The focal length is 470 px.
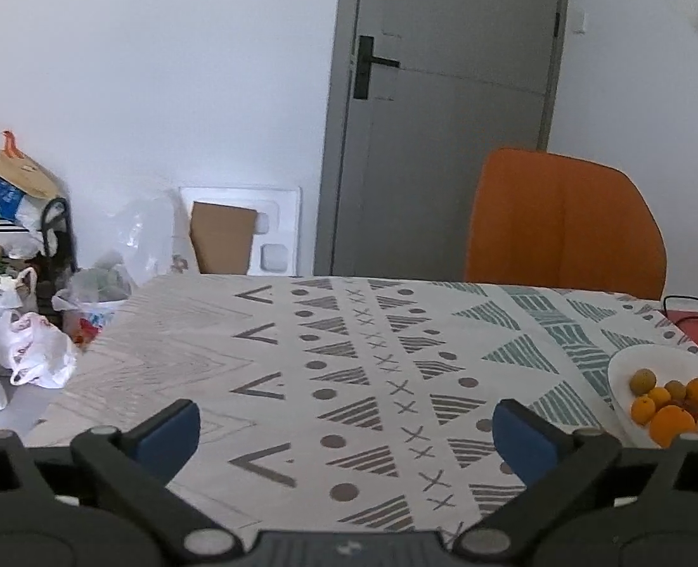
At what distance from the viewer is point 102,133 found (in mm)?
1536

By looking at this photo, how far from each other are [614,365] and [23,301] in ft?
5.34

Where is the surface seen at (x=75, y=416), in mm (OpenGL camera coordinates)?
(-210, -101, -310)

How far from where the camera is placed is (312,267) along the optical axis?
1.86 meters

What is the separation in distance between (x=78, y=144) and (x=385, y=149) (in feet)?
3.83

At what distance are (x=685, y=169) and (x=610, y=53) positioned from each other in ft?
1.80

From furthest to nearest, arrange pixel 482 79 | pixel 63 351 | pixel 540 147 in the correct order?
pixel 540 147 → pixel 482 79 → pixel 63 351

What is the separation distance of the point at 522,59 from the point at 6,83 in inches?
79.57

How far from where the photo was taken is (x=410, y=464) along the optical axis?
314 millimetres

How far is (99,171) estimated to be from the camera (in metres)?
1.59

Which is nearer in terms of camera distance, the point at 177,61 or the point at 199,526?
the point at 199,526

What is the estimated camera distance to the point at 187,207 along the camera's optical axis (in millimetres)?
1670

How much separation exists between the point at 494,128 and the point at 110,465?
1.86m

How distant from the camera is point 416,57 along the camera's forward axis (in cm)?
156.5

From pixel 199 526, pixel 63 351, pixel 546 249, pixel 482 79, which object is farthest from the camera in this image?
pixel 482 79

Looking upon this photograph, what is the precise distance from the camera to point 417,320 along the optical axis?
501 mm

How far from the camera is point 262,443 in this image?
1.037 feet

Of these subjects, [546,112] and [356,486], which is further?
[546,112]

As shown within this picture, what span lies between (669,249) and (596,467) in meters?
1.33

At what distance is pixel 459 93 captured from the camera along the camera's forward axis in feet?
5.38

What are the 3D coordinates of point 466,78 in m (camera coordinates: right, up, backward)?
(0.438, 0.766, -1.617)

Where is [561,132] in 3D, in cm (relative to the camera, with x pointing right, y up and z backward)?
(82.4, 59.1, -165.0)

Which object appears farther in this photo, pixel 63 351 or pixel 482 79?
pixel 482 79
